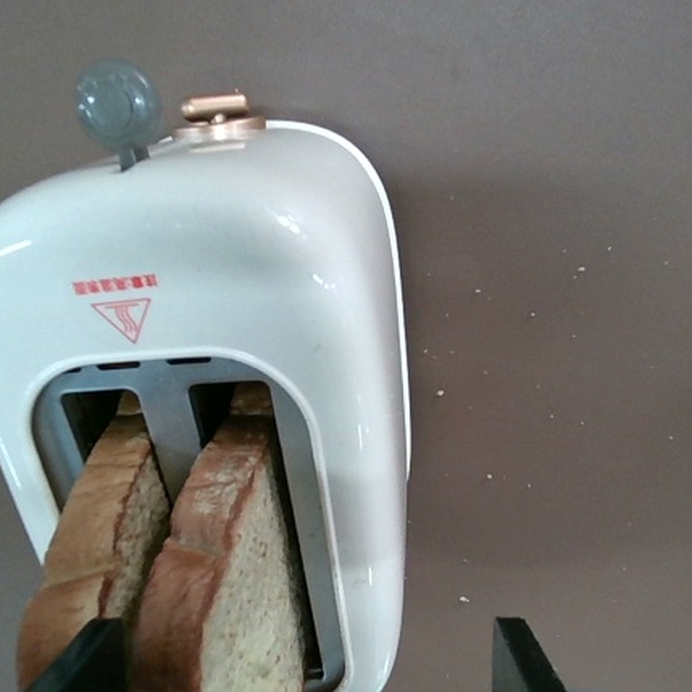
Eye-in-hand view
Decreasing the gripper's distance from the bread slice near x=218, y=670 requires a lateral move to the left.
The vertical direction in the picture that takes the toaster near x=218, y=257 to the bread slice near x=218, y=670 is down.
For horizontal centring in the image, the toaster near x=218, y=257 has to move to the right.
